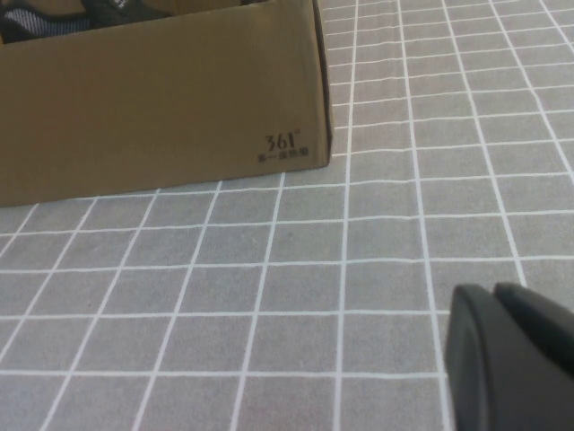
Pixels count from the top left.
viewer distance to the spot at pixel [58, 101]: 35.9 centimetres
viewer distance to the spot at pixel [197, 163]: 39.6 centimetres
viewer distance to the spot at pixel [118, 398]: 27.3 centimetres
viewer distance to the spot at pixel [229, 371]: 27.5 centimetres
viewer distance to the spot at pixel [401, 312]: 28.7 centimetres
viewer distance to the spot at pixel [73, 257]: 36.5 centimetres
